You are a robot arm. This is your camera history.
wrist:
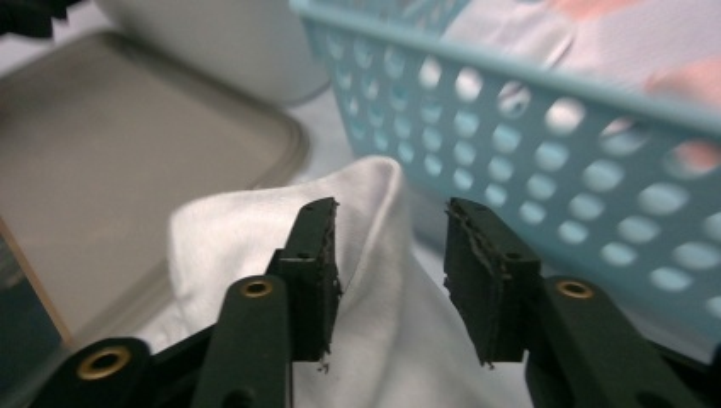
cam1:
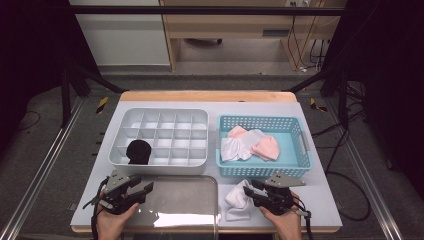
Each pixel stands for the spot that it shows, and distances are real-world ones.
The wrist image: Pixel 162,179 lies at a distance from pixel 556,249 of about 8.2 inches.
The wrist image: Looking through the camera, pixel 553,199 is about 4.9 inches away.
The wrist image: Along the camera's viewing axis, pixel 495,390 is 4.2 inches out.
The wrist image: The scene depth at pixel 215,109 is 9.9 inches.
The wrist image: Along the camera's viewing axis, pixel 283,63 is 8.5 inches out.
